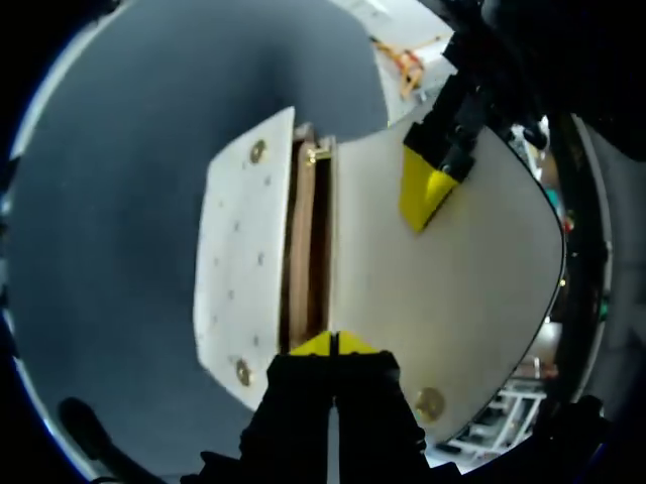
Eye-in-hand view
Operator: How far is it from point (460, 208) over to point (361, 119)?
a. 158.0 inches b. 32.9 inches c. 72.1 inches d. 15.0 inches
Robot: d
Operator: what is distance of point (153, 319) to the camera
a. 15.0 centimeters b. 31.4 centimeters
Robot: a
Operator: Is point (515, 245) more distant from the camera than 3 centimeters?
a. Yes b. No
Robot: a
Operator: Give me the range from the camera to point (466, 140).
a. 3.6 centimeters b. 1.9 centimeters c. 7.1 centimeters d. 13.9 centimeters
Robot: c
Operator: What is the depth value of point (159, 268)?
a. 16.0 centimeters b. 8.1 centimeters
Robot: a
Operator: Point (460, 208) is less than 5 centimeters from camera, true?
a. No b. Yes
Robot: a
